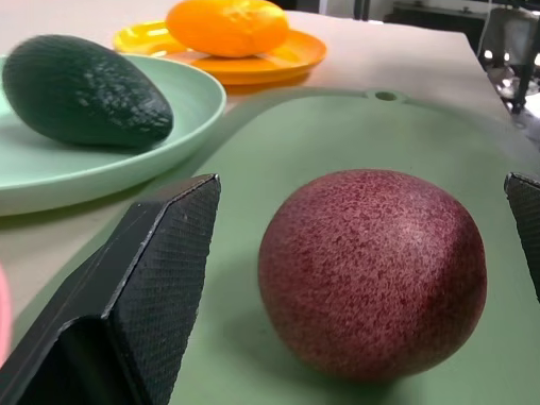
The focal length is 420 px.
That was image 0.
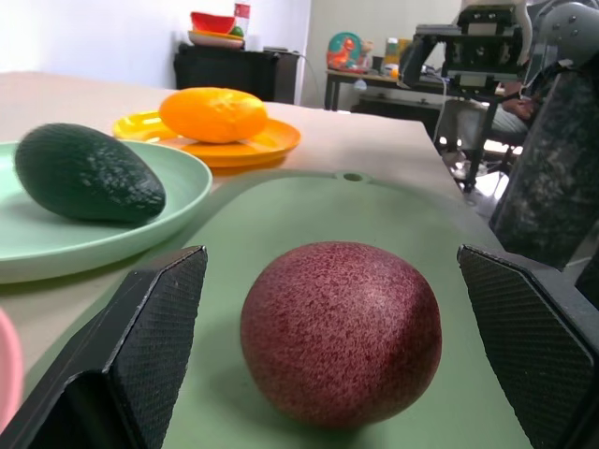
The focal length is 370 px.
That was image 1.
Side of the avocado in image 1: left.
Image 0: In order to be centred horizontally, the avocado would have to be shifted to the right.
